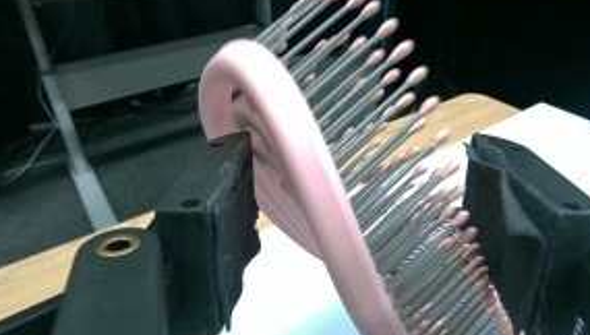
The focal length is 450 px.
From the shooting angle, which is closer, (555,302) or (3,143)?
(555,302)

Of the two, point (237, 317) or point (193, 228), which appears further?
point (237, 317)

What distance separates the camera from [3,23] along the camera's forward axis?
1520 millimetres

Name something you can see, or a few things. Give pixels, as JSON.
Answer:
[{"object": "pink hairbrush", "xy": [348, 195]}]

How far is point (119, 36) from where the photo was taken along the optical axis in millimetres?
1710

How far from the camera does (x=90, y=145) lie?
5.867 ft

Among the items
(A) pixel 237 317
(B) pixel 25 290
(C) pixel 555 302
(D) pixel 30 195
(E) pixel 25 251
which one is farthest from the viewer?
(D) pixel 30 195

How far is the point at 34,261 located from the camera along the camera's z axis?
357mm

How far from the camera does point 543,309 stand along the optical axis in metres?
0.07

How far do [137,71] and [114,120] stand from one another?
17.82 inches

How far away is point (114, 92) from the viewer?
1.57 metres

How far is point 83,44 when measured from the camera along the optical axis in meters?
1.59

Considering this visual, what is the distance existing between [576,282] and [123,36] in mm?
1865

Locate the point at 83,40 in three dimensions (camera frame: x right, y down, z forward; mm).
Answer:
(-704, -426, 1586)

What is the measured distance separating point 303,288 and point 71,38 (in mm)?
1544

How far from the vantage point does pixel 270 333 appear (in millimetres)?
273

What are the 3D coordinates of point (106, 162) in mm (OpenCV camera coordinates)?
(-675, -17, 1684)

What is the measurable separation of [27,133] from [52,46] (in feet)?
1.48
